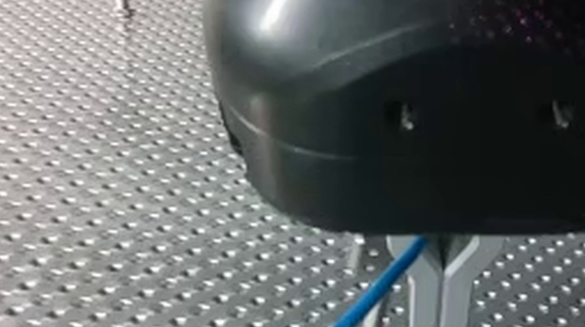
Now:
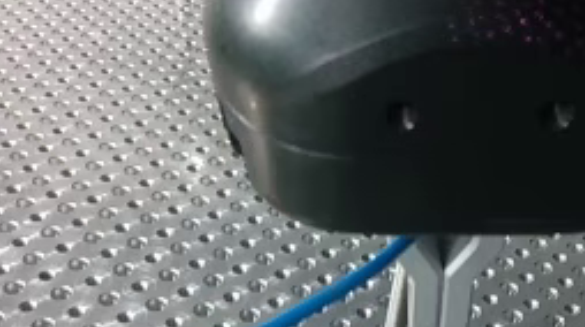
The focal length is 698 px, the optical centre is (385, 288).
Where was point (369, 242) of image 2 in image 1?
[327, 290]
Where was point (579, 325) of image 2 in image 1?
out of view
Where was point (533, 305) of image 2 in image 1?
out of view
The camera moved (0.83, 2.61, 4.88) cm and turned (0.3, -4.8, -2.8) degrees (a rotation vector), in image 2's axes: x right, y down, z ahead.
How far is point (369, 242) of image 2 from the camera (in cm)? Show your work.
Same point in image 1: (327, 290)
Lens distortion: small
Corrected for the turn = (327, 290) rotated by (-0.3, 4.8, 2.8) degrees = (385, 292)
Shift in y = 292 - 242 = 50 px
Pixels from centre = 292 - 288 = 4 px
Depth = (focal length · move down - pixels from centre · move ahead) / shift = (698 · 2.61 - 4 · 4.88) / 50 = (1821.78 - 19.52) / 50 = 1802.26 / 50 = 36.0 cm
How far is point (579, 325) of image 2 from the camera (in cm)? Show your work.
Same point in image 1: out of view, so can't triangulate
Depth by eye ≈ 32.7 cm
